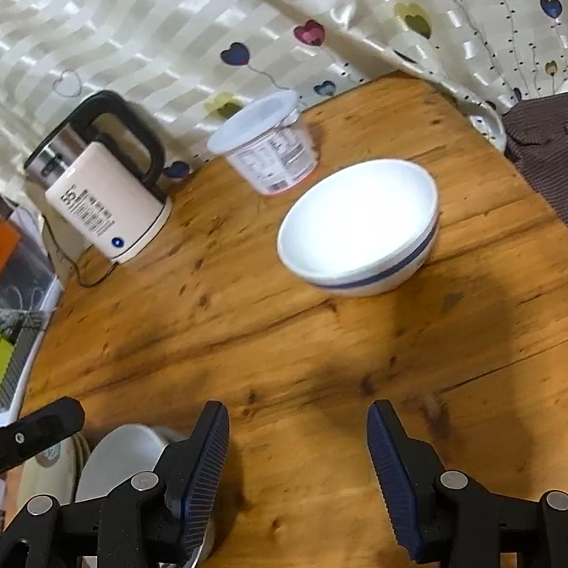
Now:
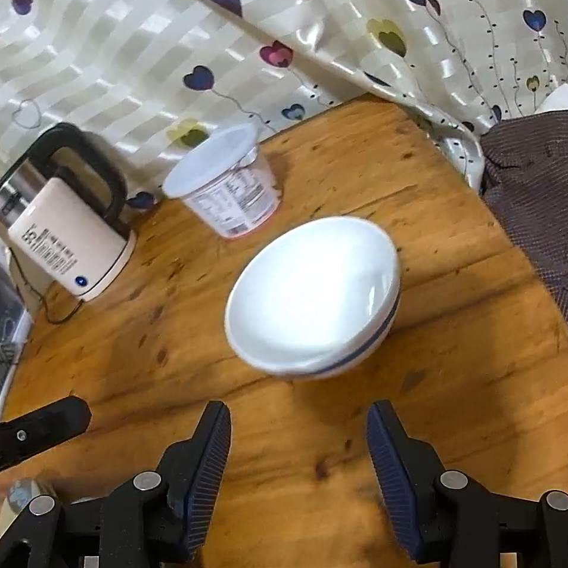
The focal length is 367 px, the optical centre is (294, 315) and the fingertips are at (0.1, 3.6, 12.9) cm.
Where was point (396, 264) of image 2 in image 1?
[435, 197]
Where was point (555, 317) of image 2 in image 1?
out of view
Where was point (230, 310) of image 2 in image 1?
[282, 239]
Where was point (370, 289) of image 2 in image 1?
[412, 215]
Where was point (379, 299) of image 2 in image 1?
[419, 226]
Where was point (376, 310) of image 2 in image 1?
[417, 235]
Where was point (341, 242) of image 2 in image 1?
[385, 178]
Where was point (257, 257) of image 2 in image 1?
[306, 194]
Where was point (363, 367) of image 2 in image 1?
[406, 288]
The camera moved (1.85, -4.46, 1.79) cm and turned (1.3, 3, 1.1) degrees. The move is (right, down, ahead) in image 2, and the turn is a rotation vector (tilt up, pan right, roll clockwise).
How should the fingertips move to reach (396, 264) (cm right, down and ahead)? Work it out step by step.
In image 1: (435, 197)
Lens distortion: too large to triangulate
Depth ~ 18.7 cm
Right of the camera ~ 5.4 cm
Down from the camera ~ -2.6 cm
From the fingertips = (right, down, depth) - fingertips = (5.4, -2.6, 18.7) - (0.1, 3.6, 12.9) = (5.3, -6.2, 5.8) cm
Between the fingers? no
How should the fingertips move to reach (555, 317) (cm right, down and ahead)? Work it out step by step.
In image 1: out of view, so can't triangulate
Depth ~ 18.5 cm
Right of the camera ~ 16.1 cm
Down from the camera ~ 0.1 cm
From the fingertips = (right, down, depth) - fingertips = (16.1, 0.1, 18.5) - (0.1, 3.6, 12.9) = (16.0, -3.5, 5.6) cm
Between the fingers? no
